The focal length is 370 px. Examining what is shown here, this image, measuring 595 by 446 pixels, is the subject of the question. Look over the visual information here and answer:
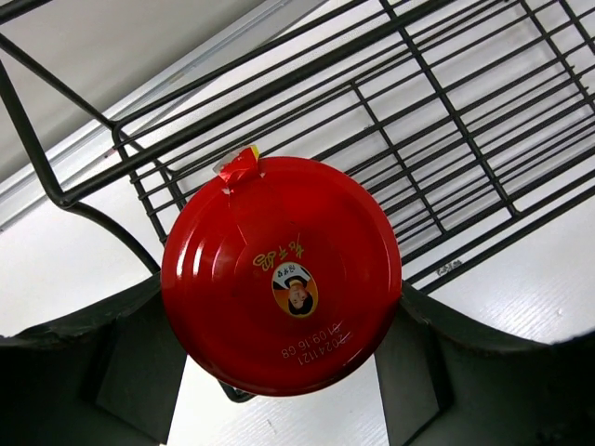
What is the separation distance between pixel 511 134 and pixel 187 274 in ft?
1.327

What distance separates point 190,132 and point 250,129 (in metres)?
0.261

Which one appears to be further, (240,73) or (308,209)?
(240,73)

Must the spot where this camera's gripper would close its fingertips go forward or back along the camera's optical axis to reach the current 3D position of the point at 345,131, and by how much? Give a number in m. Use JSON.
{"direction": "forward", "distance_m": 0.238}

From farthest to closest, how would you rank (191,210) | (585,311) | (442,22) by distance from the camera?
(442,22) → (585,311) → (191,210)

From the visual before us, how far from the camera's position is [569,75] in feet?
1.303

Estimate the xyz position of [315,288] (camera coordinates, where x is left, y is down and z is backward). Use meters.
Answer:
(-0.005, 0.019, -0.109)

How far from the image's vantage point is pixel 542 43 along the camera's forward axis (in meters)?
0.404

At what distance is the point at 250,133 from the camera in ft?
1.264

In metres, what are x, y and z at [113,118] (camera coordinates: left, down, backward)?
(0.201, -0.118, -0.396)

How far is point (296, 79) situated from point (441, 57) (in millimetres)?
329

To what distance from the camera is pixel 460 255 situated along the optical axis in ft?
1.235

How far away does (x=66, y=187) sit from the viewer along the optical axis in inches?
15.03

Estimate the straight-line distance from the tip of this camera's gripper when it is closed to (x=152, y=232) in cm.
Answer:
26.7

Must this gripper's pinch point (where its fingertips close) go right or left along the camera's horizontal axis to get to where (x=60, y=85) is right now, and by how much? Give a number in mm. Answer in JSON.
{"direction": "left", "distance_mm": 118}

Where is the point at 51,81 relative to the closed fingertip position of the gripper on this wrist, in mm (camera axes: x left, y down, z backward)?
(118, -90, -33)

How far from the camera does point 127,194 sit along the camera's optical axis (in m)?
0.378

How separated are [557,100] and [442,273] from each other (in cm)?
23.3

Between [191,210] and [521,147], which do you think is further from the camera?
[521,147]

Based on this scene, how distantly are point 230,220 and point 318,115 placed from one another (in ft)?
1.013

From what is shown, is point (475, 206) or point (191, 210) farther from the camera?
point (475, 206)

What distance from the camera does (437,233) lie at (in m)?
0.378

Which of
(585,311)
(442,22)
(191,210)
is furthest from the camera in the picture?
(442,22)

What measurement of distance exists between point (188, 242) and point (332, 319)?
0.048 meters

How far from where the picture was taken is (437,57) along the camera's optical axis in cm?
39.9

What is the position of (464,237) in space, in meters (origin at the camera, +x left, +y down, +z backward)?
(-0.174, 0.012, -0.380)

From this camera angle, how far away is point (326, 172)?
11.0 cm
